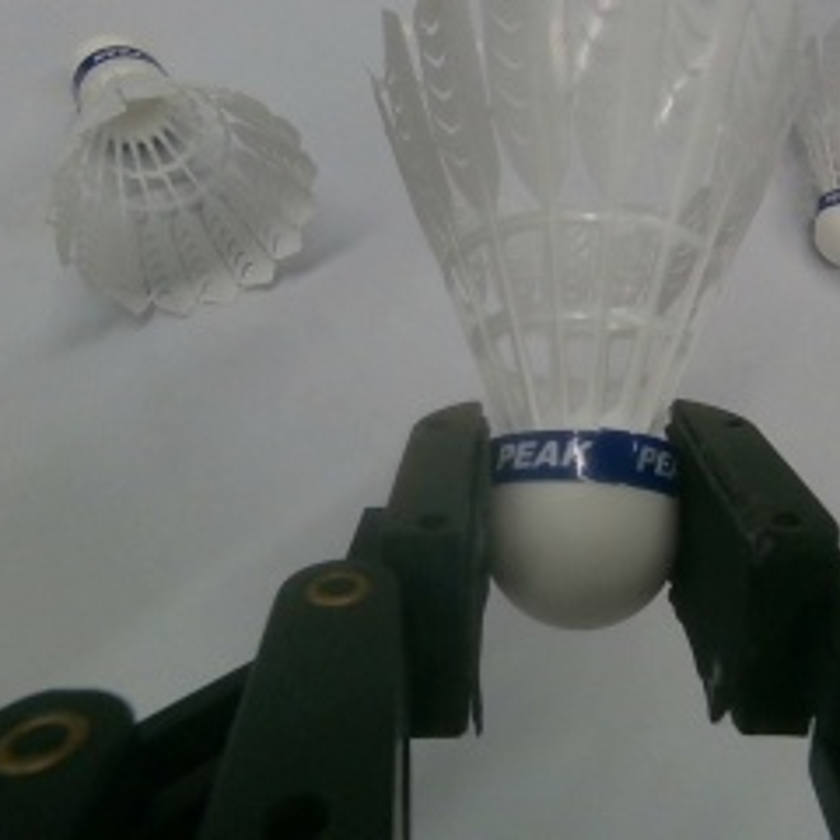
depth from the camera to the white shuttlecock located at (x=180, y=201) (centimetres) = 21.4
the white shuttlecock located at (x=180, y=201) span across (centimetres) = 6.2
